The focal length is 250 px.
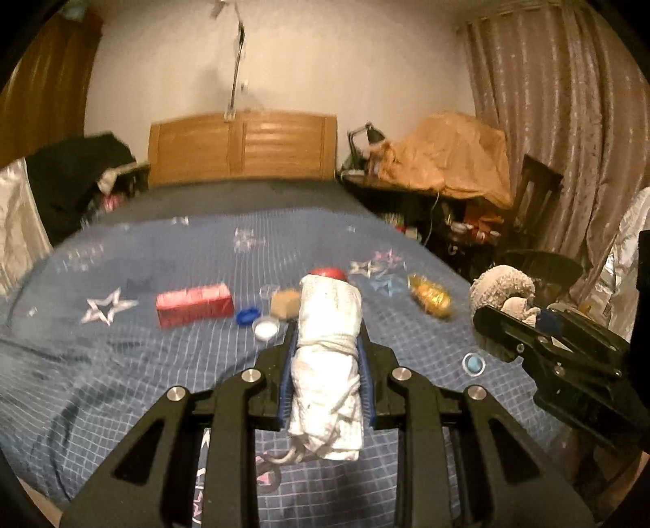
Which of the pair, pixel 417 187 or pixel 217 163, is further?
pixel 217 163

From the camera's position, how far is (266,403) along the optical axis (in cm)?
6.9

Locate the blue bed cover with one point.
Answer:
(122,386)

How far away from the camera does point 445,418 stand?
0.207 ft

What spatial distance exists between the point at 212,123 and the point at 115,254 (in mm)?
1397

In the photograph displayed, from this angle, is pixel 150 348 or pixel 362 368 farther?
pixel 150 348

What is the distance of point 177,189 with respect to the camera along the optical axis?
4.406 ft

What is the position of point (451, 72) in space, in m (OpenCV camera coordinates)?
(1.156, -1.831, 1.573)

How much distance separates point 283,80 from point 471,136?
1402 mm

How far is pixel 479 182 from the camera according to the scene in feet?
4.186

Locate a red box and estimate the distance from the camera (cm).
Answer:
(195,305), 34.8 cm

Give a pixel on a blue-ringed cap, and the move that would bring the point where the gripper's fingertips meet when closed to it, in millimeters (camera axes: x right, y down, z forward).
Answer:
[474, 363], offset (200, 94, 150)

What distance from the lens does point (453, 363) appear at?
0.290 metres

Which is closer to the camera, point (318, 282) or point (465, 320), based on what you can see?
point (318, 282)

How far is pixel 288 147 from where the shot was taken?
1.664 metres

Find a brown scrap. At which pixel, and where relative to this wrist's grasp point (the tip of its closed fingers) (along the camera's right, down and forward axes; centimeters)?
(284, 305), offset (-6.6, 2.1, 24.4)

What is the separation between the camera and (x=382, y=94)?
64.55 inches

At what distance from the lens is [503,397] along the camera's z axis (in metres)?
0.234

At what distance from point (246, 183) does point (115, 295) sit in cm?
133.5

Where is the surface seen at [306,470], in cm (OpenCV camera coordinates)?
(-1.9, 18.5, 17.3)

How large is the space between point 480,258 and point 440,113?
1194 mm

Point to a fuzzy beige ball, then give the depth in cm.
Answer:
[501,284], 12.5 cm

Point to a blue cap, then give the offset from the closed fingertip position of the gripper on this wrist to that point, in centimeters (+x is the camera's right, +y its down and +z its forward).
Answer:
[248,316], offset (-12.0, 3.8, 23.3)
